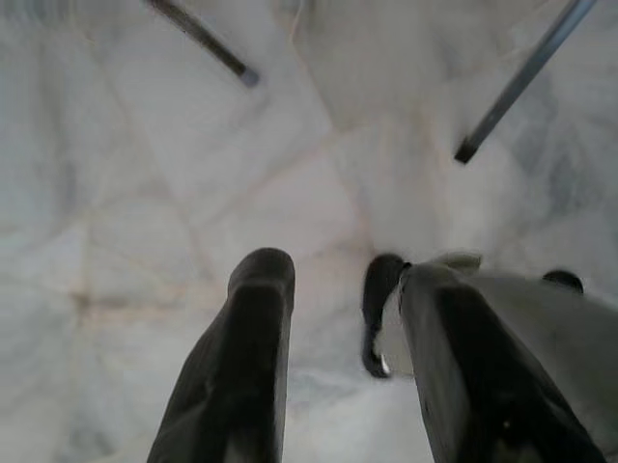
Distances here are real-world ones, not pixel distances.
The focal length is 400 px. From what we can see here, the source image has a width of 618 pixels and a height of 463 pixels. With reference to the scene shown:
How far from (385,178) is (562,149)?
0.940 feet

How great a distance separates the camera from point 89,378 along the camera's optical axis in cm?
65.2

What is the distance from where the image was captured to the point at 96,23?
25.75 inches

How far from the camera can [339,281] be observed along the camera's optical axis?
0.633 metres

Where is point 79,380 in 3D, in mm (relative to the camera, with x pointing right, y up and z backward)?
(-393, -246, -653)

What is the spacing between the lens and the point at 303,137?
2.088 feet

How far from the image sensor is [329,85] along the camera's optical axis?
635mm

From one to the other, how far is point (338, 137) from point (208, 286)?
1.063 ft

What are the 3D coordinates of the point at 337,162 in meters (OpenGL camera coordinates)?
(0.038, 0.115, -0.635)

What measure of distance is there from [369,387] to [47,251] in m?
0.580

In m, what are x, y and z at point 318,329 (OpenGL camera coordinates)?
(0.007, -0.155, -0.633)

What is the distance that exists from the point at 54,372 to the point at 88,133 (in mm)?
406

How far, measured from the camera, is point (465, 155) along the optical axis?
0.614m

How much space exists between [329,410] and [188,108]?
0.544 m

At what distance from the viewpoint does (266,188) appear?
639mm

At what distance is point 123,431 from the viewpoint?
650 mm

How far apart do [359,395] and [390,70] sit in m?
0.527

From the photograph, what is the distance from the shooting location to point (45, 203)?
65.6 cm
